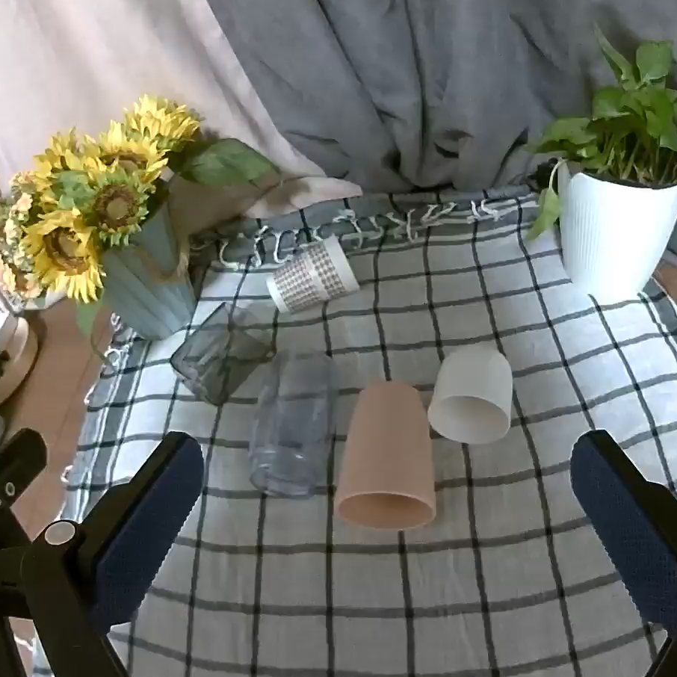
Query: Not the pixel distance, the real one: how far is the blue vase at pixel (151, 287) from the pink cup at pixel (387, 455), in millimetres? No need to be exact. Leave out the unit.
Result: 338
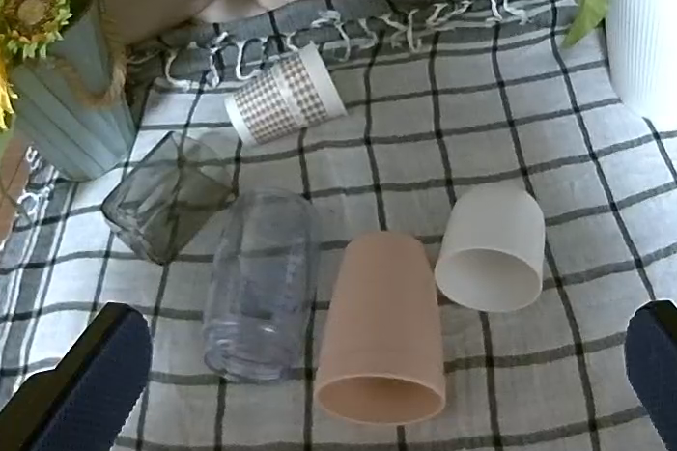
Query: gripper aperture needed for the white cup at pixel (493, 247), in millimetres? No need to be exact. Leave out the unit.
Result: 63
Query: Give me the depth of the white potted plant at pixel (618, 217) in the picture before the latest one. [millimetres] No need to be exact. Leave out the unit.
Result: 385
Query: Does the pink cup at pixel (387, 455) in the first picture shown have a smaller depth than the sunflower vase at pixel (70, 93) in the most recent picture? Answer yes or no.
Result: Yes.
